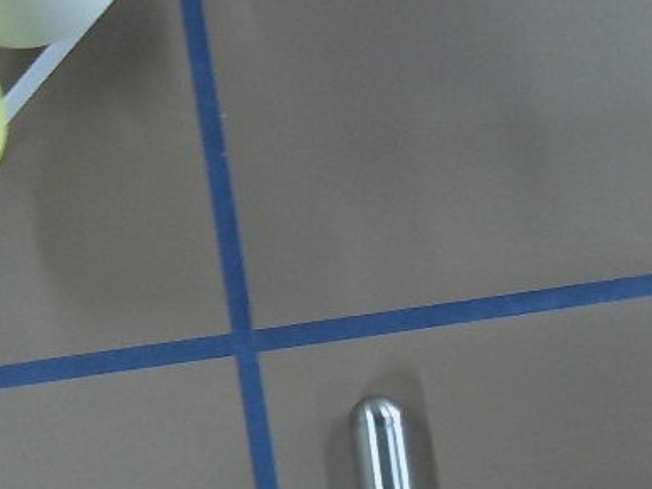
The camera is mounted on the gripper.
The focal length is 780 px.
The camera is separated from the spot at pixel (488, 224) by 0.349 m.
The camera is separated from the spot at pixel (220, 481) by 0.333 m.
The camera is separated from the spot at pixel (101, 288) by 0.341 m.
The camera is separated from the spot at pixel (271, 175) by 0.349 m.
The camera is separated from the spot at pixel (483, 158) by 0.352 m.
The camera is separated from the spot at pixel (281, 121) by 0.352 m.
